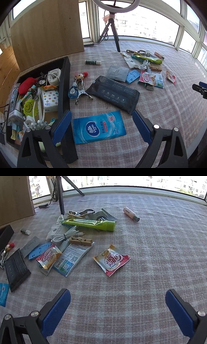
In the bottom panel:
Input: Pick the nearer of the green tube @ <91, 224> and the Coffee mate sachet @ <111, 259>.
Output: Coffee mate sachet
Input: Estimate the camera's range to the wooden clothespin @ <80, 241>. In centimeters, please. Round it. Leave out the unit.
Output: 26
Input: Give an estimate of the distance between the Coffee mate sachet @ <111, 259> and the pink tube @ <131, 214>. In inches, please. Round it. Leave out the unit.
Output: 7
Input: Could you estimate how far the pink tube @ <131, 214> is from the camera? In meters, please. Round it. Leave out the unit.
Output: 0.32
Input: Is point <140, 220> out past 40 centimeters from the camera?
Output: No.
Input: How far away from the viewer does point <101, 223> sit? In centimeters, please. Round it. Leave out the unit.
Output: 28
